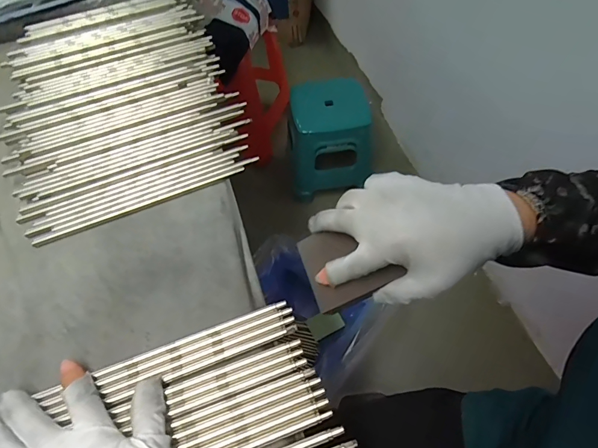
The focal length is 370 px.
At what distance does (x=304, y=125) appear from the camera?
1127 mm

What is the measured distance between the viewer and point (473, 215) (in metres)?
0.258

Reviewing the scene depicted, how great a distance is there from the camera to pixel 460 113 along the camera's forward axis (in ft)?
4.148

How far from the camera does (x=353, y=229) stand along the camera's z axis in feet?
0.960

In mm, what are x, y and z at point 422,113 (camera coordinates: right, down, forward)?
(462, -414, 1374)

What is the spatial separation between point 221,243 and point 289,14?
1838 millimetres

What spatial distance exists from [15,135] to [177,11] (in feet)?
0.899

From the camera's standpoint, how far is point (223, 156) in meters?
0.423

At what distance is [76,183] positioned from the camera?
16.14 inches

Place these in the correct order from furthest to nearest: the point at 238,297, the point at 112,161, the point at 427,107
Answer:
the point at 427,107, the point at 112,161, the point at 238,297

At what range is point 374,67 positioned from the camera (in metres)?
1.512

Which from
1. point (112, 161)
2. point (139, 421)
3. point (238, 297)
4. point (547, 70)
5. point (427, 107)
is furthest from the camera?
point (427, 107)

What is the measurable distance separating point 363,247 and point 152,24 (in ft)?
1.477

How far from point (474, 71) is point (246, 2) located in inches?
28.22

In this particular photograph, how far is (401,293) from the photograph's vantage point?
0.932ft

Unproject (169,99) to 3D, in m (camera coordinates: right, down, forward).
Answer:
(-0.161, -0.155, 0.456)

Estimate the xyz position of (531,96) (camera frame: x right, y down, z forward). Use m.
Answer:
(0.657, -0.360, 1.036)

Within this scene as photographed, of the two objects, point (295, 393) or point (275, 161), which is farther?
point (275, 161)

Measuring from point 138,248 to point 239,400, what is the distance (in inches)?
7.07

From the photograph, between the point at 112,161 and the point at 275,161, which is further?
the point at 275,161

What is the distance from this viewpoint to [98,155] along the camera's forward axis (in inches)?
16.71

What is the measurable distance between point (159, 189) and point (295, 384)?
251mm

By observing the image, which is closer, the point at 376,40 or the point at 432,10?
the point at 432,10
